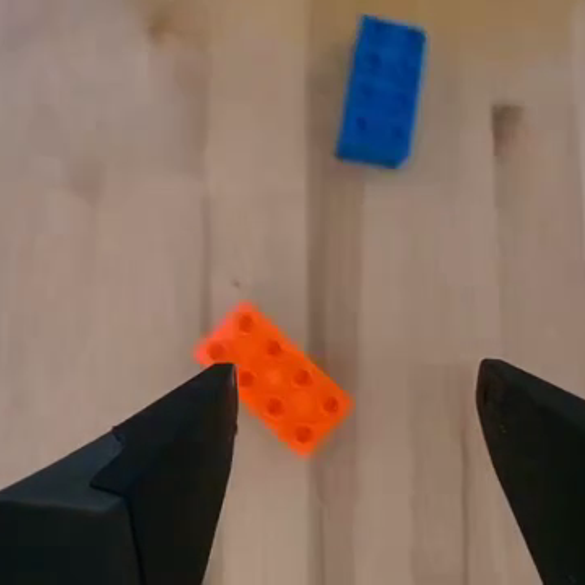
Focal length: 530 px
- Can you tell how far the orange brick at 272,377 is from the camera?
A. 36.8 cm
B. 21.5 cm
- B.
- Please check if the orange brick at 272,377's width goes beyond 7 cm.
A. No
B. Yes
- A.
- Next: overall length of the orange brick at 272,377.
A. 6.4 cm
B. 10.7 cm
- A.
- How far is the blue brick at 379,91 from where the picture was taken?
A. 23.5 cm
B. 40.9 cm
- A.
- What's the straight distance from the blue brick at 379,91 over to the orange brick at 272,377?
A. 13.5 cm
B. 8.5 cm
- A.
